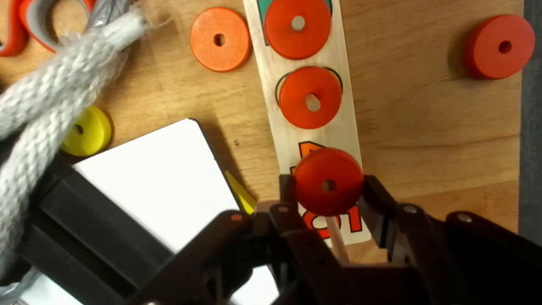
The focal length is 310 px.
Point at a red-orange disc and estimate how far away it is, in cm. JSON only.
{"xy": [328, 172], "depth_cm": 15.3}
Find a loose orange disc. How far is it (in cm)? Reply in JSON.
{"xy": [207, 40], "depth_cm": 18.4}
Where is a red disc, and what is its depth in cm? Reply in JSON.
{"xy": [487, 46], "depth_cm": 18.3}
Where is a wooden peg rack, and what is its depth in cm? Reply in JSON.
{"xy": [334, 137], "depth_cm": 20.4}
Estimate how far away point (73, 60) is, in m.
0.156
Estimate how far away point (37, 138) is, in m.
0.168
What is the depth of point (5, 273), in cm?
19.3
